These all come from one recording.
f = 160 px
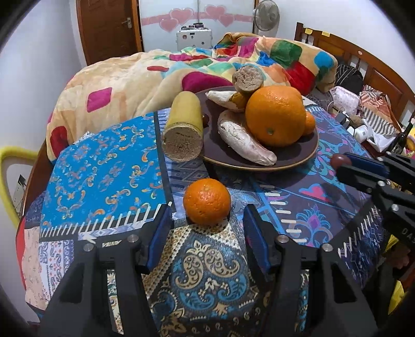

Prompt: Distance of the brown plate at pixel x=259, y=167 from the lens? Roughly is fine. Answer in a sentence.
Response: As far as I can tell, the brown plate at pixel x=259, y=167 is 0.14m from the camera.

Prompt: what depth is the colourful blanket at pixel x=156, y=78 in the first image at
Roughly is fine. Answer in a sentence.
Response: Measured from the camera, the colourful blanket at pixel x=156, y=78 in the first image is 0.42m away.

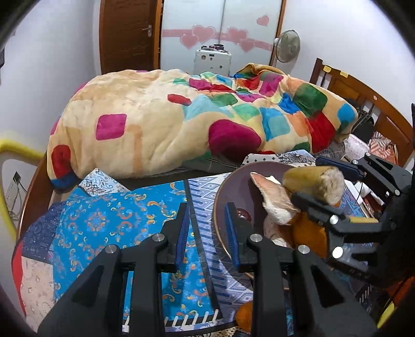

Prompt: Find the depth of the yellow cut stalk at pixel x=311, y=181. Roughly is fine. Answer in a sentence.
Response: From the viewpoint of this photo, the yellow cut stalk at pixel x=311, y=181 is 0.12m away.

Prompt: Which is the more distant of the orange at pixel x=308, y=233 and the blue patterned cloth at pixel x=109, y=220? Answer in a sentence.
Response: In terms of distance to the camera, between the orange at pixel x=308, y=233 and the blue patterned cloth at pixel x=109, y=220 the larger belongs to the blue patterned cloth.

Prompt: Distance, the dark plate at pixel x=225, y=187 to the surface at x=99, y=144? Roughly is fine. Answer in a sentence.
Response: The Euclidean distance from the dark plate at pixel x=225, y=187 to the surface at x=99, y=144 measures 0.35m.

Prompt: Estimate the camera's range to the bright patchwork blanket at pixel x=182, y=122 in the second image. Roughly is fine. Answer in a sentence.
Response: Looking through the camera, the bright patchwork blanket at pixel x=182, y=122 in the second image is about 0.41m away.

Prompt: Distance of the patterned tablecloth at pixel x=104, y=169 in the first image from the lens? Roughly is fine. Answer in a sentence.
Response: The patterned tablecloth at pixel x=104, y=169 in the first image appears at a camera distance of 0.17m.

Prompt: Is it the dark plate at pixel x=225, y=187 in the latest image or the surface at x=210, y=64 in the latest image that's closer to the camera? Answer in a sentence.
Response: Between the dark plate at pixel x=225, y=187 in the latest image and the surface at x=210, y=64 in the latest image, the one that comes first in depth is the dark plate at pixel x=225, y=187 in the latest image.

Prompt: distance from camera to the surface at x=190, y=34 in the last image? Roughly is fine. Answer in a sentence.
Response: The surface at x=190, y=34 in the last image has a depth from the camera of 1.33m.

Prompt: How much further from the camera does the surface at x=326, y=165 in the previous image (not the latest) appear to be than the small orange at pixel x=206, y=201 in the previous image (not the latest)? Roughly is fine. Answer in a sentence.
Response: Measured from the camera, the surface at x=326, y=165 in the previous image (not the latest) sits behind the small orange at pixel x=206, y=201 in the previous image (not the latest) by 0.05m.

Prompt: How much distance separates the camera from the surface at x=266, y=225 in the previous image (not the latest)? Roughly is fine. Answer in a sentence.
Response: The z-distance from the camera to the surface at x=266, y=225 in the previous image (not the latest) is 0.09m.

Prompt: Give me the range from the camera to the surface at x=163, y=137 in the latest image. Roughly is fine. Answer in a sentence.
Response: The picture puts the surface at x=163, y=137 in the latest image at a depth of 0.38m.

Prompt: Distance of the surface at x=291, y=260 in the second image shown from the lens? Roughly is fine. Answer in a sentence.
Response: In camera coordinates, the surface at x=291, y=260 in the second image shown has a depth of 0.06m.

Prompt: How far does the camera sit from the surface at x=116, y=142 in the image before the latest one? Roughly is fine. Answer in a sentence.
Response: The z-distance from the camera to the surface at x=116, y=142 in the image before the latest one is 0.20m.

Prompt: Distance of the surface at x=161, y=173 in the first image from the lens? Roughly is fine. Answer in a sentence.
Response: The camera depth at the surface at x=161, y=173 in the first image is 0.16m.

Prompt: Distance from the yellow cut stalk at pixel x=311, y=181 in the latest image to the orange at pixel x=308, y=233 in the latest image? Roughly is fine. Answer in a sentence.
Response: In the real scene, the orange at pixel x=308, y=233 in the latest image and the yellow cut stalk at pixel x=311, y=181 in the latest image are separated by 0.05m, point to point.

